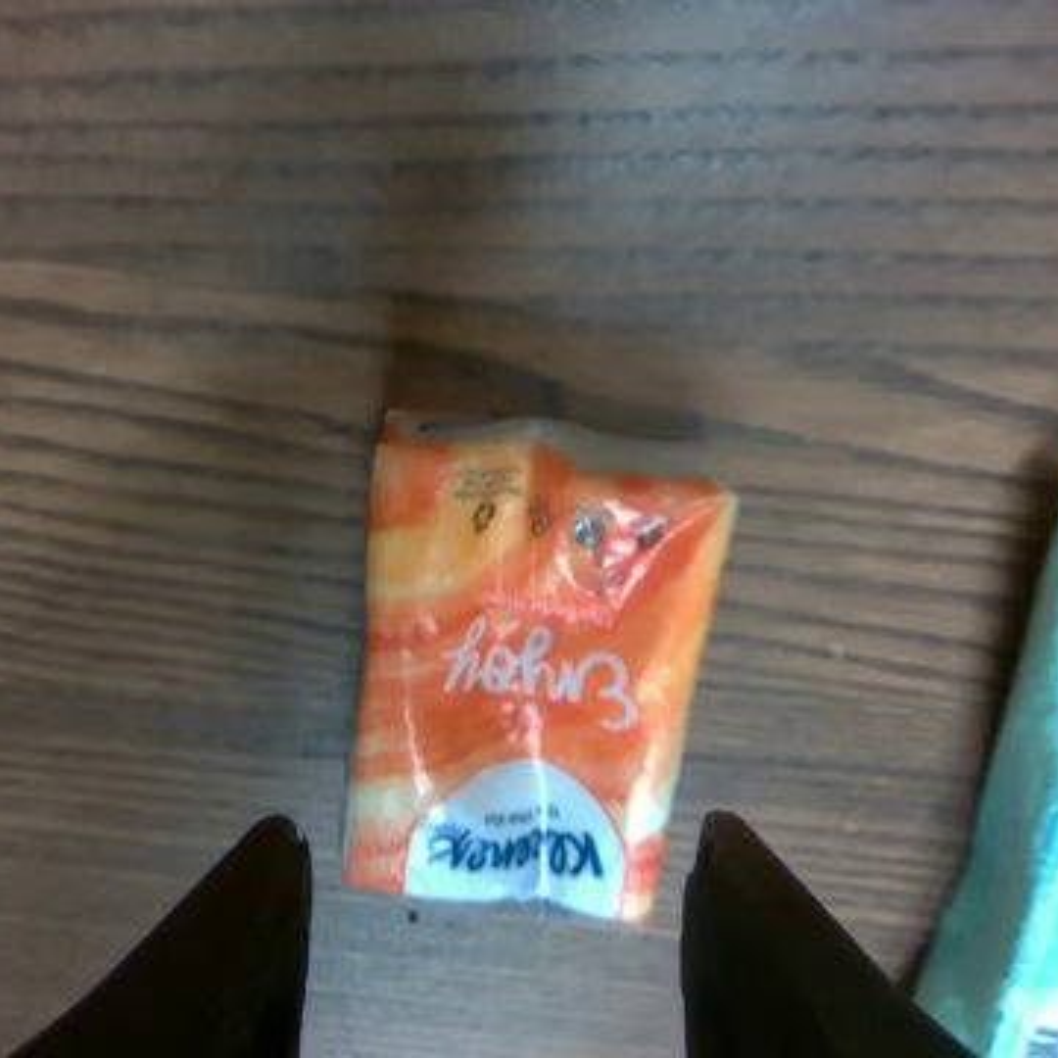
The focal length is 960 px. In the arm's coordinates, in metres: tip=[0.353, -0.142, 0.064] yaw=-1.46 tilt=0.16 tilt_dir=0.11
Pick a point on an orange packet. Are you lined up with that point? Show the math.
Orange packet: at (551, 545)
Where the gripper would land: (478, 678)
Gap right in the image: about 0.009 m
Gap up in the image: about 0.020 m
Image right, in the arm's axes = (cos(yaw), sin(yaw)) = (cos(-1.46), sin(-1.46)) = (0.111, -0.994)
Image up, in the arm's axes = (-sin(yaw), cos(yaw)) = (0.994, 0.111)
Move = gap right * image right + gap up * image up = 0.009 * (0.111, -0.994) + 0.020 * (0.994, 0.111) = (0.021, -0.007) m
Target = tip + move = (0.353, -0.142) + (0.021, -0.007) = (0.374, -0.149) m
Distance to move = sqrt(0.021^2 + (-0.007)^2) = 0.022 m
Lined up (within 0.02 m)? 0.022 >= 0.02, so no
